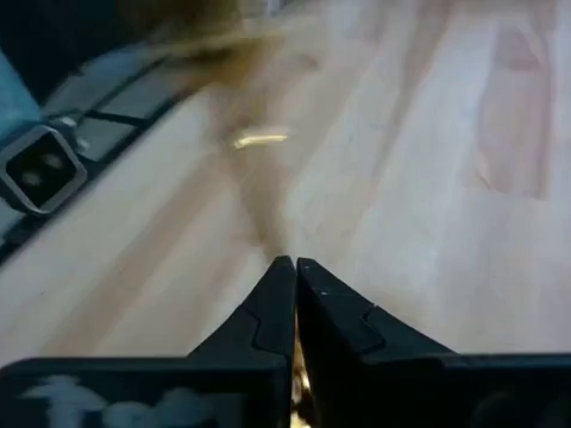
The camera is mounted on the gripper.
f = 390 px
Q: Which has more distance from the camera: the spot at pixel 527,294 or the spot at pixel 49,161?
A: It's the spot at pixel 49,161.
Q: Give the depth of the spot at pixel 556,54 relative to the camera. Give it in mm.
A: 317 mm, roughly.
Q: Tell me the distance from the viewpoint to the spot at pixel 533,253. Give it in mm.
A: Approximately 189 mm.
Q: Tell me the distance from the viewpoint to the spot at pixel 386,117. Give it in mm.
A: 285 mm or so.
Q: Checking: how far is the spot at pixel 144,249 from my camera right now, in mm?
A: 222 mm.
Q: Compute the depth of the spot at pixel 568,148 in camera coordinates. Give it in mm.
A: Looks like 238 mm.
